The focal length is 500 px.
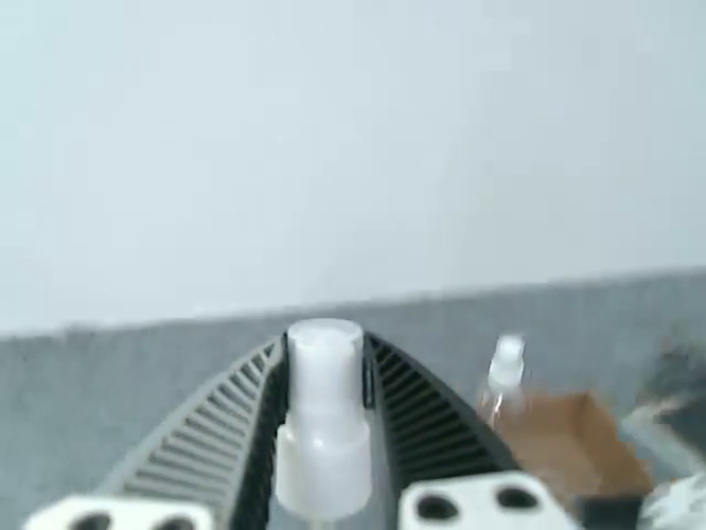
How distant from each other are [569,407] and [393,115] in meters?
0.349

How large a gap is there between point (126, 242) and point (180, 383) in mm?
191

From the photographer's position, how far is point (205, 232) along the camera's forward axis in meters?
0.603

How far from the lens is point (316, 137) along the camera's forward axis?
0.554m

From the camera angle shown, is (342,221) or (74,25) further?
(342,221)

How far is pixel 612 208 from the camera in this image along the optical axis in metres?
0.659

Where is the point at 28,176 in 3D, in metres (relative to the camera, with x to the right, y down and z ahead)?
(-0.342, -0.099, 0.527)

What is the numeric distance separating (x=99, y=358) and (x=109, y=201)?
174mm

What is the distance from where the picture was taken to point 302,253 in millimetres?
641

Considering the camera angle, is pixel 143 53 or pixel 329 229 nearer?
pixel 143 53

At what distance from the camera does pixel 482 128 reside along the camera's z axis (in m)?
0.570

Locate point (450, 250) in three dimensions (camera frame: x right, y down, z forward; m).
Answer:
(0.133, -0.026, 0.667)

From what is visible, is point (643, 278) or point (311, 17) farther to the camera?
point (643, 278)

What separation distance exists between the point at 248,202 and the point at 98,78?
19.3 centimetres

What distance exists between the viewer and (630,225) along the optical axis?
2.231ft

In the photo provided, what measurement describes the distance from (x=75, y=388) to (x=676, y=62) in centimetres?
72.7

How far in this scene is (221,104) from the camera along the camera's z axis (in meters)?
0.518

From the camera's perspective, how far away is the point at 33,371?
526 millimetres

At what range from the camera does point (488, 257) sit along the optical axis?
0.682 metres

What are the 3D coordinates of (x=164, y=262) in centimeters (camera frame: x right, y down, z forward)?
(-23.2, -0.9, 61.9)

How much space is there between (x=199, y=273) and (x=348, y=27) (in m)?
0.341
